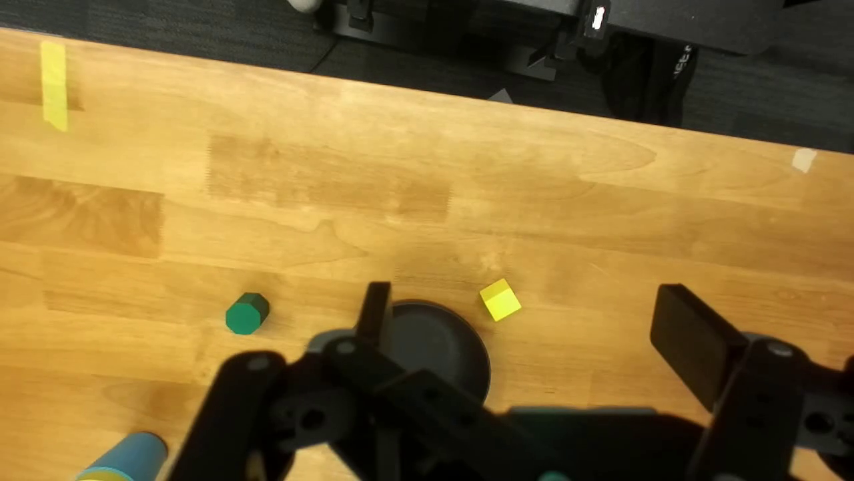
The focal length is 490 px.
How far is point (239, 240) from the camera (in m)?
0.56
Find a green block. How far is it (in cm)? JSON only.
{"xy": [247, 312], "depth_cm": 53.8}
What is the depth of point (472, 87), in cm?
135.0
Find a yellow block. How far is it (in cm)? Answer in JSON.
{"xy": [499, 298], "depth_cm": 55.8}
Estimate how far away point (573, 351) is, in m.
0.60
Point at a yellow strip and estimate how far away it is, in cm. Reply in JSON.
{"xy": [55, 97], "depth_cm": 52.2}
